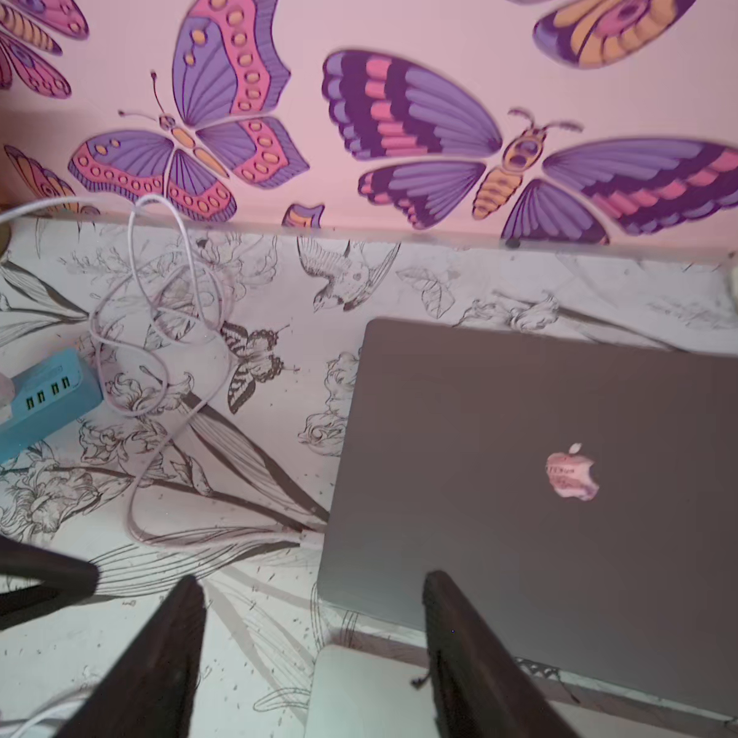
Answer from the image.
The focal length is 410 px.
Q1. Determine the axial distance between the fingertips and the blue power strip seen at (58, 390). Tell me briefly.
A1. Approximately 0.240 meters.

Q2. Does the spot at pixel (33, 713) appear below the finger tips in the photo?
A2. Yes.

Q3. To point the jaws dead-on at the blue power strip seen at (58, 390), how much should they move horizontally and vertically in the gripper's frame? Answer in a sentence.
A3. You'd move 0.218 meters left and 0.089 meters down.

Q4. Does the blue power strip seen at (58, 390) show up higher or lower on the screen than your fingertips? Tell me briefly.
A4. In the image, the blue power strip seen at (58, 390) appears higher than the fingertips.

